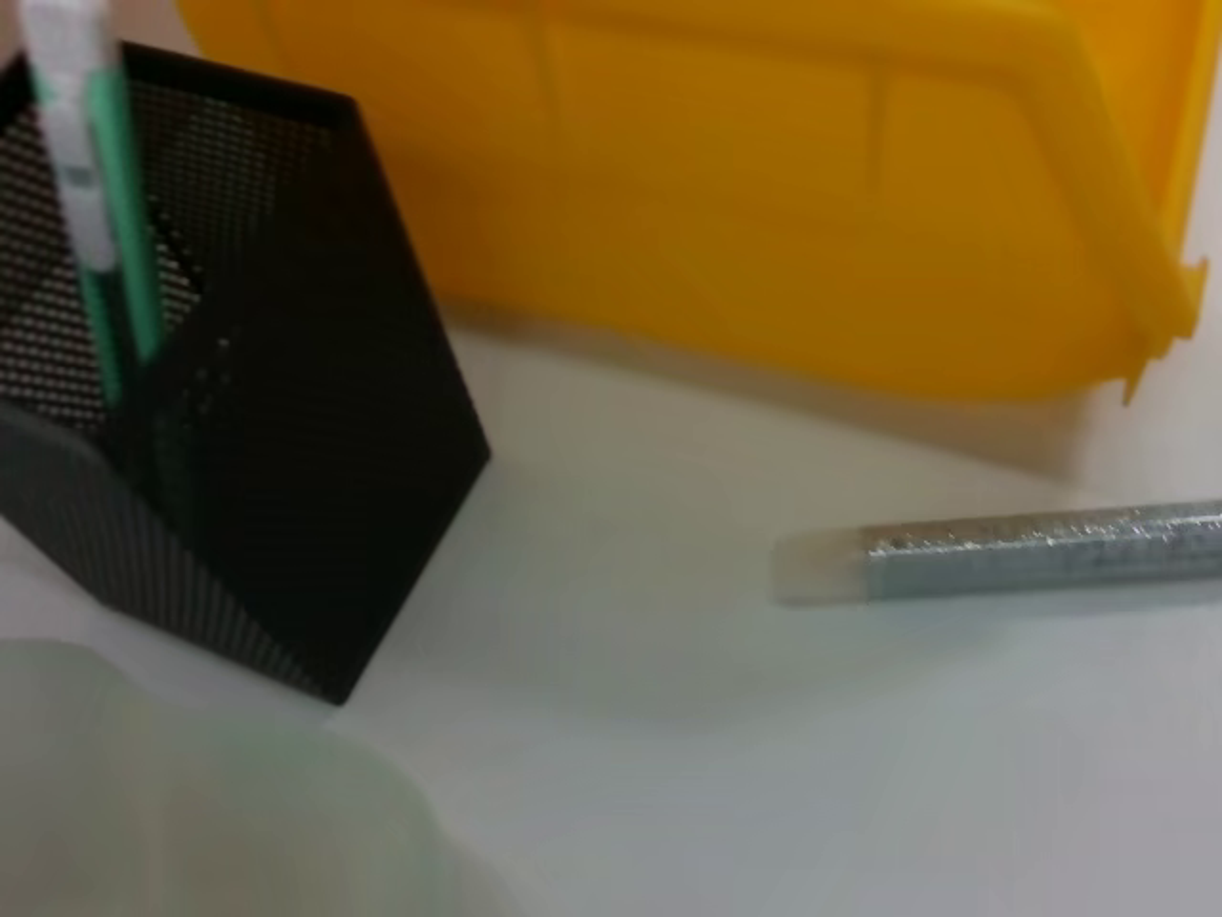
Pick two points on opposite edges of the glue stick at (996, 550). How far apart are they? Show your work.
Physical size ≈ 1.7 cm
Edge pixels: (994, 517), (1000, 595)
Size in the image = √((1000 - 994)² + (595 - 517)²) = 78 px
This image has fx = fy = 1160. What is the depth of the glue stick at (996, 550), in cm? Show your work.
Distance from the camera = focal length · physical size / size in the image = 1160 · 1.7 / 78 = 25.3 cm
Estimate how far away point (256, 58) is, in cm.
24.8
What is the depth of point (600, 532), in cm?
27.1
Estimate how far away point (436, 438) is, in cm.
25.5
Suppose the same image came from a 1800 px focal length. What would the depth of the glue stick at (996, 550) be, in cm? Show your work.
Distance from the camera = focal length · physical size / size in the image = 1800 · 1.7 / 78 = 39.2 cm
